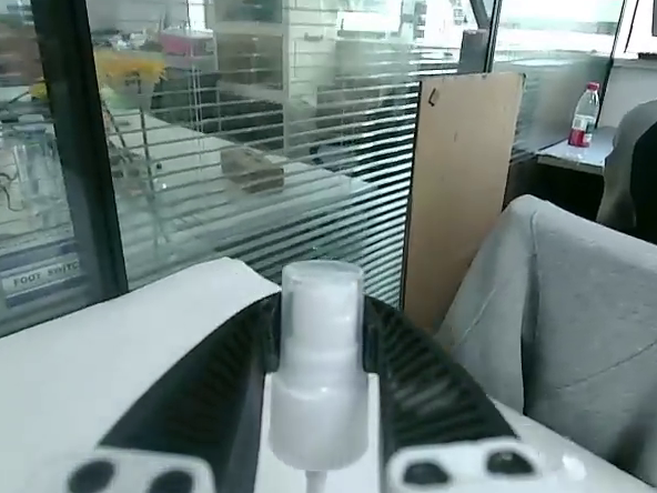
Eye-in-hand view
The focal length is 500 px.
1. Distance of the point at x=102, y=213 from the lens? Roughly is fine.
I'd estimate 65 cm.
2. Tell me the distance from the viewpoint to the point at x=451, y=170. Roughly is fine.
Around 112 cm.
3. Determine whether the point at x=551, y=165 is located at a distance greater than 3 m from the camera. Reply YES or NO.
NO.
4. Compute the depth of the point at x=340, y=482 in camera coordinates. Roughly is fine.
Roughly 43 cm.
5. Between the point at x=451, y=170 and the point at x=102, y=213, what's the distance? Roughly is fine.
They're about 75 cm apart.
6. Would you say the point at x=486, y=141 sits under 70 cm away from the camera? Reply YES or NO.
NO.
